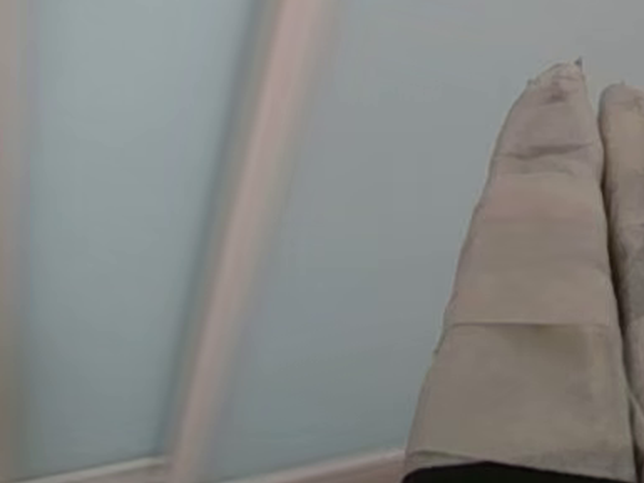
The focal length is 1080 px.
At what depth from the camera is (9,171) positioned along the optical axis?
69.9 cm

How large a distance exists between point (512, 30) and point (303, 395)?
41.2 cm

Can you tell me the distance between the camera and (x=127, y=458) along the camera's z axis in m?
1.01

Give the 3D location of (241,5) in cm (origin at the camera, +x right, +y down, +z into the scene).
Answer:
(-4.6, -13.9, 64.3)

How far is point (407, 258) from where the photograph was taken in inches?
33.33

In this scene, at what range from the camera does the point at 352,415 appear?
1020mm

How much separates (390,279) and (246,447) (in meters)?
0.24

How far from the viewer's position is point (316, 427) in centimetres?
101.8

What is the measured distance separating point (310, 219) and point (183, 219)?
8.7 cm

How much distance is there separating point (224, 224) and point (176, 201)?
0.04 meters

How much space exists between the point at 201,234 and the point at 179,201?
0.04 meters

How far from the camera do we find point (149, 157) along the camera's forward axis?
0.72 meters

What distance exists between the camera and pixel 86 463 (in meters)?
1.00

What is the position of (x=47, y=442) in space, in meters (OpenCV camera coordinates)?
(-0.223, 0.165, 0.961)

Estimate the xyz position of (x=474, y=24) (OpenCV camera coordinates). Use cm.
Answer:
(9.6, -13.7, 66.8)

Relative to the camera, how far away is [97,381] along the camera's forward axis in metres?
0.90

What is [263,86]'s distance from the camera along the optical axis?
67.3 centimetres

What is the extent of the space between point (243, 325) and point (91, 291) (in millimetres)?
116
